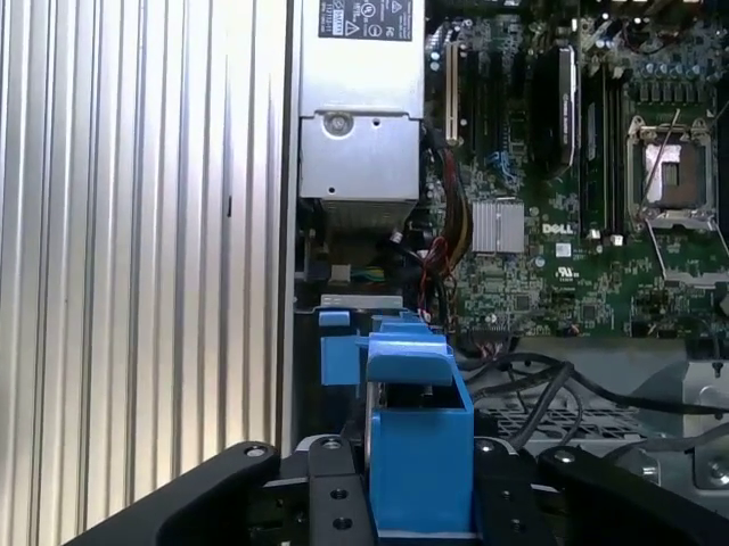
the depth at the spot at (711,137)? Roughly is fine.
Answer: Somewhere near 40cm.
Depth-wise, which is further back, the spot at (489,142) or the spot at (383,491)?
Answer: Probably the spot at (489,142).
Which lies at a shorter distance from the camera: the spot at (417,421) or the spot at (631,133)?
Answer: That would be the spot at (417,421).
